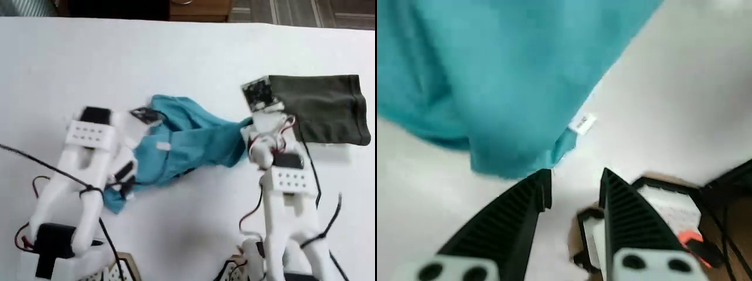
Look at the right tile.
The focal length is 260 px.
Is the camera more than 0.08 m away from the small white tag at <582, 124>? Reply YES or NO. YES.
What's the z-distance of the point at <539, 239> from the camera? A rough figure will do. Approx. 25 cm.
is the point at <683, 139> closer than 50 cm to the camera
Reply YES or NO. YES.
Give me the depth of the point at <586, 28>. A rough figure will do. Approx. 15 cm.
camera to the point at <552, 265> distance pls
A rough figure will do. Approx. 27 cm.
